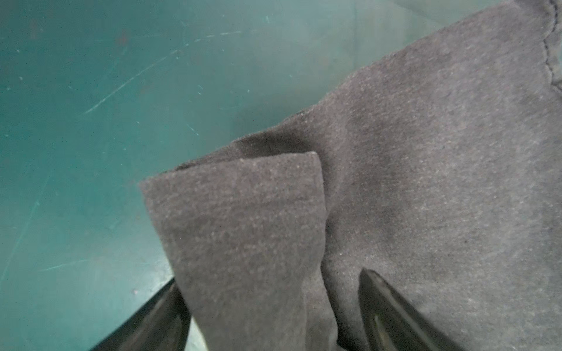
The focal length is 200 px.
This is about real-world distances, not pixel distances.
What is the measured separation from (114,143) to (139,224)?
58mm

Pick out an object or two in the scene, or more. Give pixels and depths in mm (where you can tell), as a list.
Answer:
- green mat [76,121]: 141 mm
- long pants [426,182]

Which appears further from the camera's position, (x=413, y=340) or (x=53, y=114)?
(x=53, y=114)

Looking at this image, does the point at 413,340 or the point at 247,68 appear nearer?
the point at 413,340

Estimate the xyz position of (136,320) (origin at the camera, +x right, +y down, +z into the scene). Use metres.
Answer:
(-0.046, 0.045, 0.063)

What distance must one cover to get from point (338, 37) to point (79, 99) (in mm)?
193

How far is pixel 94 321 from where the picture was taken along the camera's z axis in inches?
5.58

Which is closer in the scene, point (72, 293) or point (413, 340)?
point (413, 340)

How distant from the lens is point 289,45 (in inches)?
5.70

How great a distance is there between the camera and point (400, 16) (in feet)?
0.478

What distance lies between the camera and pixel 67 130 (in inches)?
5.56

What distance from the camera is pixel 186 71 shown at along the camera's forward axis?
143 millimetres

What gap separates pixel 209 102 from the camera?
144 millimetres

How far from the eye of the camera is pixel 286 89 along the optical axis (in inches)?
5.71

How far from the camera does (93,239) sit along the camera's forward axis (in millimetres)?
142

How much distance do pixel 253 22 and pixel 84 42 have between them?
0.123m

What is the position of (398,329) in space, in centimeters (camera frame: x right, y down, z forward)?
(4.1, 5.1, 6.8)

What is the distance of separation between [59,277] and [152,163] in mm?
102
